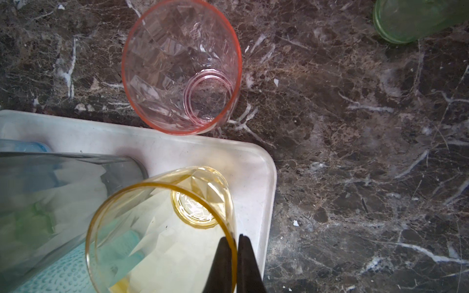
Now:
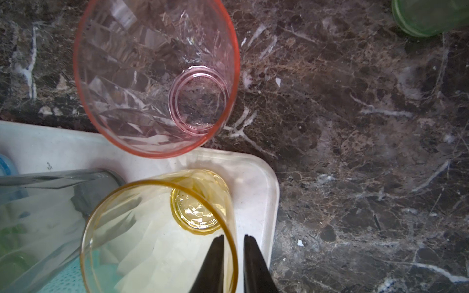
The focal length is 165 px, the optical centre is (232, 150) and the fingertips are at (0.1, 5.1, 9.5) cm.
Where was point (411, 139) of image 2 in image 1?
[393, 131]
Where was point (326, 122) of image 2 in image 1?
[318, 116]
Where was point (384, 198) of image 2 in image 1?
[370, 183]
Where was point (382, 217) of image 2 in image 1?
[369, 200]
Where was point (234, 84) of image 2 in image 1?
[237, 82]
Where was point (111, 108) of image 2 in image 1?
[144, 100]
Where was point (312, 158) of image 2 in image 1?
[306, 148]
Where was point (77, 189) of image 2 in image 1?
[107, 168]
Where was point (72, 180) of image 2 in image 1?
[102, 160]
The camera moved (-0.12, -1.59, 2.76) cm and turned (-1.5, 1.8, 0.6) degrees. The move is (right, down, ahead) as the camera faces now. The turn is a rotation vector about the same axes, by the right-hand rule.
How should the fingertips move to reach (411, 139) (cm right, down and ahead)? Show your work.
Same point in image 1: (393, 131)
Lens distortion: small
Without the rotation = (393, 131) rotated by (1.5, -1.8, -0.6) degrees = (383, 126)
Disparity in x = 383 − 411 = -28 px
Pixels from centre = 383 − 232 = 151 px
Depth = (focal length × move right − pixels from centre × move ahead) ÷ disparity = (165 × (-0.12) − 151 × 2.76) ÷ (-28) = (-19.8 − 416.76) ÷ (-28) = -436.56 ÷ (-28) = 15.6 cm
Right of the camera = (x − centre x) × depth ÷ focal length = (411 − 232) × 15.6 ÷ 165 = 16.9 cm
Down from the camera = (y − centre y) × depth ÷ focal length = (139 − 150) × 15.6 ÷ 165 = -1.0 cm
Offset = (right, down, depth) − fingertips = (16.9, -1.0, 15.6) − (0.1, 5.1, 9.5) = (16.8, -6.1, 6.1) cm
Between the fingers? no
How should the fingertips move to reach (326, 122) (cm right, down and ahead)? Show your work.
Same point in image 1: (318, 116)
Lens distortion: small
Without the rotation = (318, 116) rotated by (1.5, -1.8, -0.6) degrees = (312, 111)
Disparity in x = 312 − 326 = -14 px
Pixels from centre = 312 − 232 = 80 px
Depth = (focal length × move right − pixels from centre × move ahead) ÷ disparity = (165 × (-0.12) − 80 × 2.76) ÷ (-14) = (-19.8 − 220.8) ÷ (-14) = -240.6 ÷ (-14) = 17.2 cm
Right of the camera ≈ 9.9 cm
Down from the camera ≈ -2.8 cm
Offset = (right, down, depth) − fingertips = (9.9, -2.8, 17.2) − (0.1, 5.1, 9.5) = (9.8, -7.9, 7.7) cm
Between the fingers? no
